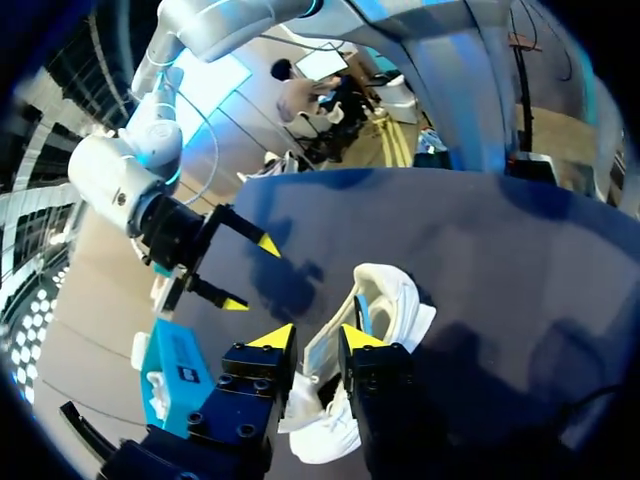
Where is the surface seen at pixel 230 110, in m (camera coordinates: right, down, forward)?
(-0.815, -1.243, 1.549)

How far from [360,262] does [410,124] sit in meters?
1.908

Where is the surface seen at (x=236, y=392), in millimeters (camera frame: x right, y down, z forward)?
(-30, 55, 60)

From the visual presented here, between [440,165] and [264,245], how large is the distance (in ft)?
3.105

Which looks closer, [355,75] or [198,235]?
[198,235]

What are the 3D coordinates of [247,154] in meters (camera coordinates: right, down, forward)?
(-0.711, -0.903, 1.900)

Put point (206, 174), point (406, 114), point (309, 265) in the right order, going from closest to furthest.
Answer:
1. point (309, 265)
2. point (406, 114)
3. point (206, 174)

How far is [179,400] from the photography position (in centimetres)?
27.0

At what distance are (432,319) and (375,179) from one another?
0.304 metres

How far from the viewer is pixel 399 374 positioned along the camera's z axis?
6.9 cm

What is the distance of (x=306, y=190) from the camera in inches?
22.21

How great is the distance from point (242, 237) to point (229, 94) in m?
1.384

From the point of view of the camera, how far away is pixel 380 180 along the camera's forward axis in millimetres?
410

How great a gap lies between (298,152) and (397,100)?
3.755 ft

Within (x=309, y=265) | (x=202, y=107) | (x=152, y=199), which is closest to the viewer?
(x=152, y=199)

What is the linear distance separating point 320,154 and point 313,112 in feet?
1.773

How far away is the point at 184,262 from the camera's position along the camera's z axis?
23.7 centimetres

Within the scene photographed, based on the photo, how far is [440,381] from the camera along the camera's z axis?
0.184m

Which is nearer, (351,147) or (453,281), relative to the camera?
(453,281)

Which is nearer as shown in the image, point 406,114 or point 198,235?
point 198,235

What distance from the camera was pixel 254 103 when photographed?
1.592 meters

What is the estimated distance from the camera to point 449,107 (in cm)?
42.6

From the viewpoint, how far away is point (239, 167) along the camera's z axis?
194.3cm
